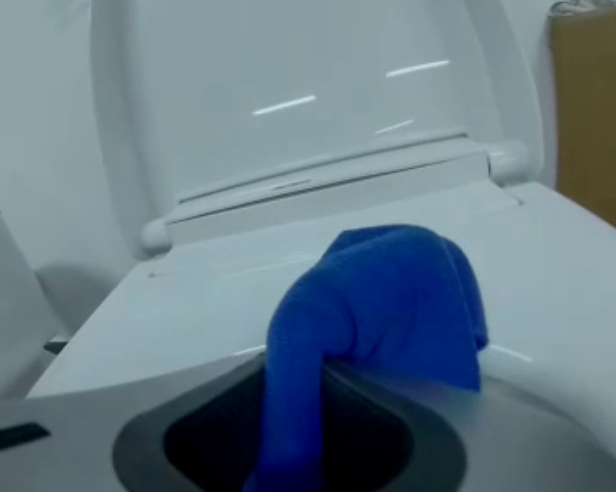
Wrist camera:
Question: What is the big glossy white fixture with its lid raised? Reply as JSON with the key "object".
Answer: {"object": "toilet"}

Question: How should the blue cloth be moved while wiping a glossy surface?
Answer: Keep a firm grip and wipe gently.

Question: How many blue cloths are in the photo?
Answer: There is one blue cloth.

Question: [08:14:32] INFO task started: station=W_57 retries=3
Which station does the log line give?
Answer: The station is W_57.

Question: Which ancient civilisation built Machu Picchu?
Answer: The Inca

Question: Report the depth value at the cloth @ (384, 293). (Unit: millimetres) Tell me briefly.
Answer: I'd say 106 mm.

